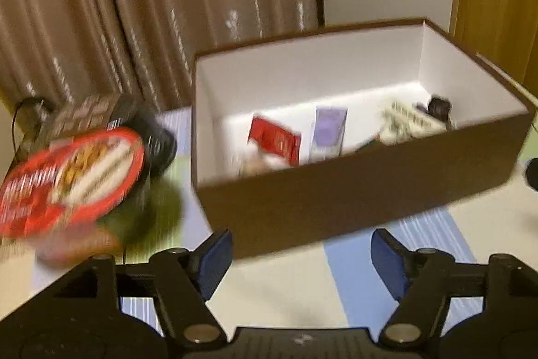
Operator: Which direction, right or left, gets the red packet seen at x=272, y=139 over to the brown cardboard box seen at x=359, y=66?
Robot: Right
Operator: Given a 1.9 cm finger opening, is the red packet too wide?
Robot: Yes
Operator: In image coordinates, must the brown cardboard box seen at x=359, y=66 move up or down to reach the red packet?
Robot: Down
